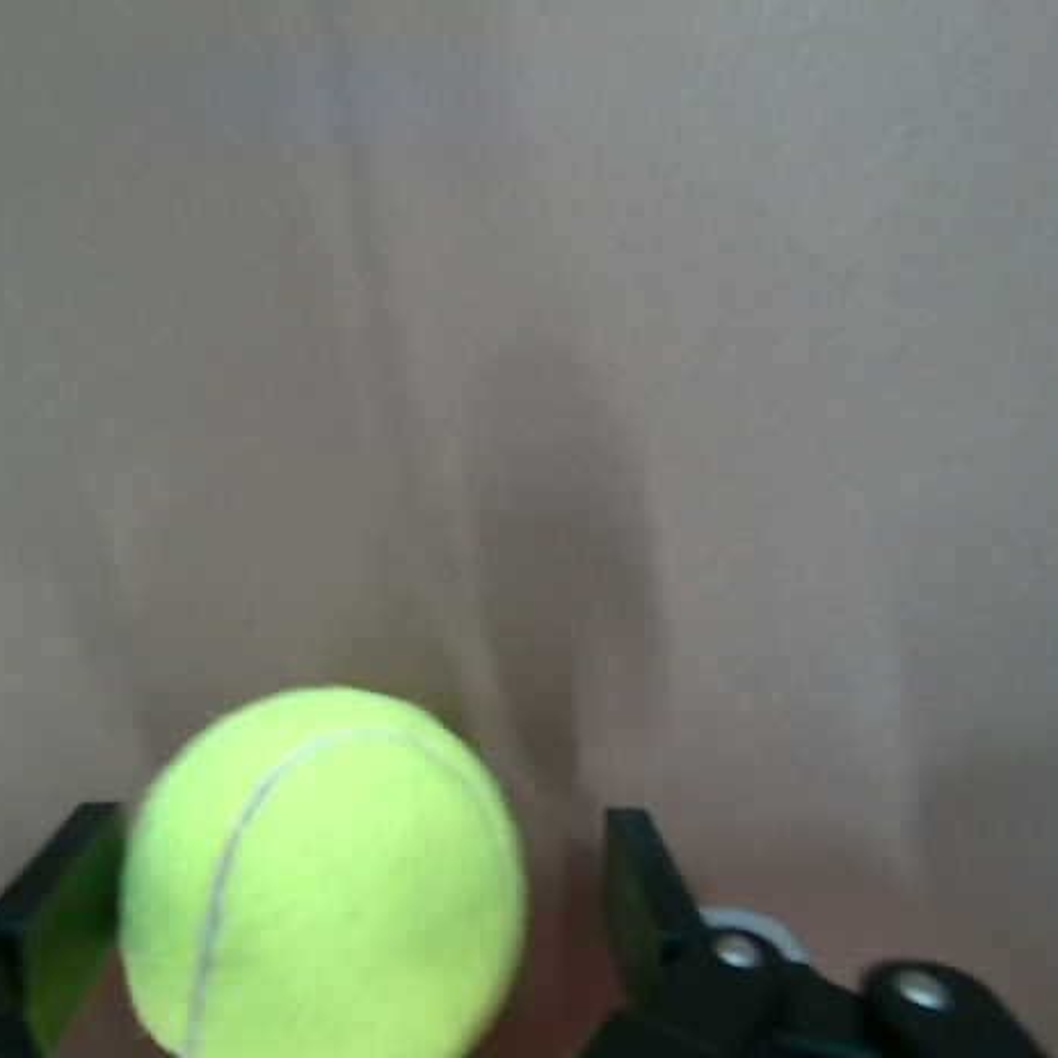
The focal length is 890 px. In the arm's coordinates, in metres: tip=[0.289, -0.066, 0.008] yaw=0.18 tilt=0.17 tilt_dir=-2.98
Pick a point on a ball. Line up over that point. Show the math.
Ball: pixel (321, 869)
Where the gripper would land: (372, 834)
Gap right in the image ≈ 0.001 m
Gap up in the image ≈ 0.013 m (measured in the arm's xy plane; from this camera angle, the point appears below the landing spot)
Image right, in the arm's axes = (cos(yaw), sin(yaw)) = (cos(0.18), sin(0.18)) = (0.984, 0.179)
Image up, in the arm's axes = (-sin(yaw), cos(yaw)) = (-0.179, 0.984)
Move = gap right * image right + gap up * image up = 0.001 * (0.984, 0.179) + 0.013 * (-0.179, 0.984) = (-0.001, 0.013) m
Goal = tip + move = (0.289, -0.066) + (-0.001, 0.013) = (0.288, -0.053) m
Length of the move = sqrt((-0.001)^2 + 0.013^2) = 0.013 m
Already lined up (within 0.02 m)? 0.013 < 0.02, so yes
